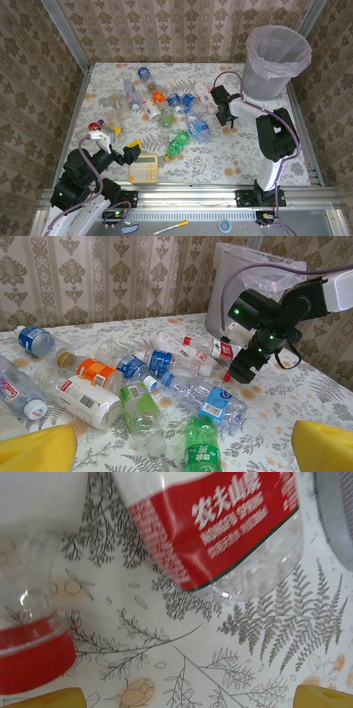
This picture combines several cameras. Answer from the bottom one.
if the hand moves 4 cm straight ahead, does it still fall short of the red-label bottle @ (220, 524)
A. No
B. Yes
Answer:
A
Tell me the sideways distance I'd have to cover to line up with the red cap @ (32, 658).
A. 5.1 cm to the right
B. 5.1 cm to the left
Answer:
B
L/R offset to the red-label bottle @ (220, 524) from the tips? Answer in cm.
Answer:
1.2 cm to the right.
